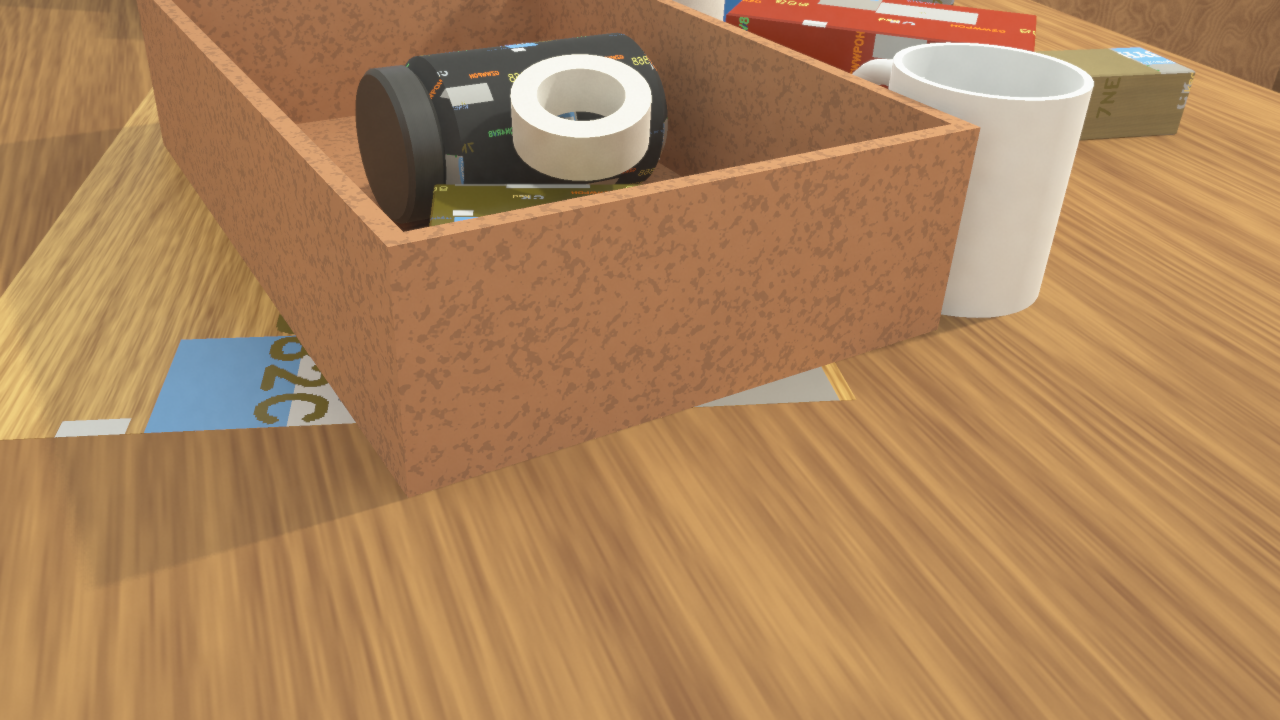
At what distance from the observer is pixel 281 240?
353mm

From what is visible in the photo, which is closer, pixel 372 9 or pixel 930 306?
pixel 930 306

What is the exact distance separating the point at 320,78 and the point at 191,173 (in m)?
0.093

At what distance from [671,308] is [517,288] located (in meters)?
0.053

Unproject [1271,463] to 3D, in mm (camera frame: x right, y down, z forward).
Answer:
(190, 31, 332)

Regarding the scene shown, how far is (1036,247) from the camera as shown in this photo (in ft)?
1.297

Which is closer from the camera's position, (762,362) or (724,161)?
(762,362)

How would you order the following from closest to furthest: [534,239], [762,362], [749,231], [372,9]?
[534,239] < [749,231] < [762,362] < [372,9]

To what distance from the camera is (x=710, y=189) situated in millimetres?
305

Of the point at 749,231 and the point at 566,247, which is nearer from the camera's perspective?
the point at 566,247

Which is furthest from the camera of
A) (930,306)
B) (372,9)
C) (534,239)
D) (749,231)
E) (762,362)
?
(372,9)

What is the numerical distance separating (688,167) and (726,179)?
18.9 cm

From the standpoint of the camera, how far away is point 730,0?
0.651 meters

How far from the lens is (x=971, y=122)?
0.367 metres

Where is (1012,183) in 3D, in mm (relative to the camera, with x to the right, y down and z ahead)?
(127, -60, 376)

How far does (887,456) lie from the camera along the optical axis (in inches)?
12.82

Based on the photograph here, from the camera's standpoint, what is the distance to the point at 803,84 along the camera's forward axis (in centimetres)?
41.3

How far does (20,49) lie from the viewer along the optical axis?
0.628 metres

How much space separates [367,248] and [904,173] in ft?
0.557

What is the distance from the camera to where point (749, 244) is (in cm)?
32.3

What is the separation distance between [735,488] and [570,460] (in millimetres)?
48

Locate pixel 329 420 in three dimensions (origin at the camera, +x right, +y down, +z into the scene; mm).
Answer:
(-93, 18, 328)

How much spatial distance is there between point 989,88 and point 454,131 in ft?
0.672
